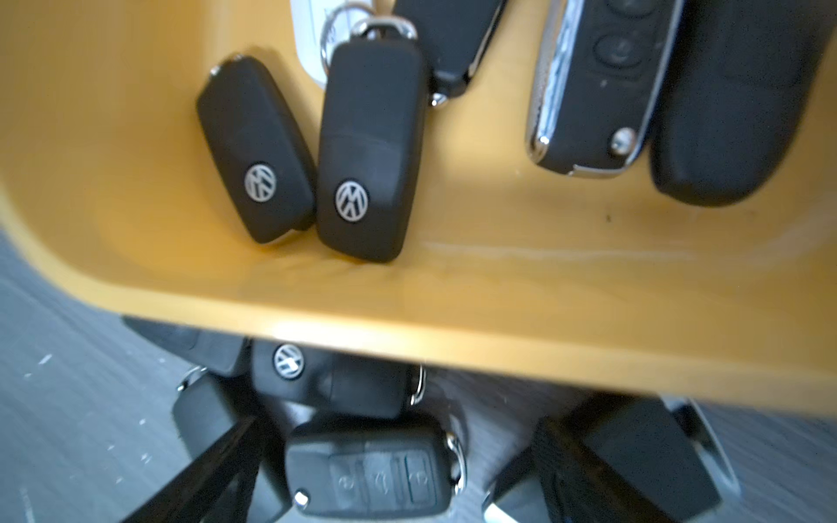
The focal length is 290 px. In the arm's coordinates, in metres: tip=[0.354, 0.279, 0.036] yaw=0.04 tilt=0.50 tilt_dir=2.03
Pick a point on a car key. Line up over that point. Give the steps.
Car key: pixel (375, 471)
Going straight down, the gripper lands at: (413, 417)
Offset right in the picture ≈ -0.013 m
Offset up in the picture ≈ -0.017 m
Picture right, in the arm's axes = (cos(yaw), sin(yaw)) = (cos(0.04), sin(0.04)) = (0.999, 0.040)
Picture up, in the arm's axes = (-sin(yaw), cos(yaw)) = (-0.040, 0.999)
Move = offset right · picture right + offset up · picture up = -0.013 · (0.999, 0.040) + (-0.017) · (-0.040, 0.999) = (-0.012, -0.018) m
New position = tip + move = (0.354, 0.279) + (-0.012, -0.018) = (0.342, 0.261) m
Distance to move = √((-0.012)² + (-0.018)²) = 0.022 m
Already lined up (within 0.02 m)? 0.022 ≥ 0.02, so no
